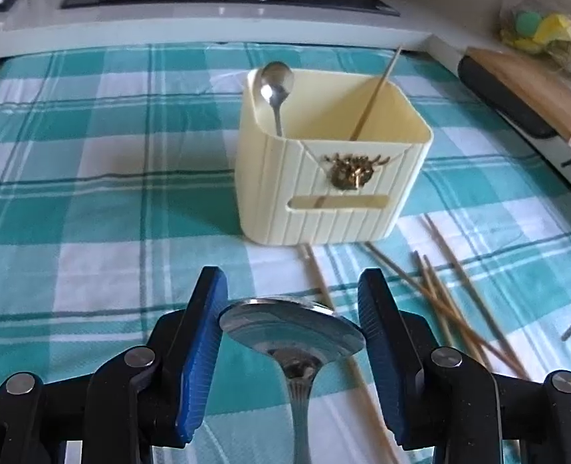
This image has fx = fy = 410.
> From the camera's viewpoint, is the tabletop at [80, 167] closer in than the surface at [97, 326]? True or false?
False.
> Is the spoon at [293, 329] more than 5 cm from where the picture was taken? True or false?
True.
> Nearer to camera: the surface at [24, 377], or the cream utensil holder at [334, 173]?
I'd say the surface at [24, 377].
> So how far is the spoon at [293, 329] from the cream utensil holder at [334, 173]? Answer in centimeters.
Just about 24.0 cm.
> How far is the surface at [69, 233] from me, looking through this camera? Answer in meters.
0.359 m or so.
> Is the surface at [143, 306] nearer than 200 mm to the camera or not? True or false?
False.
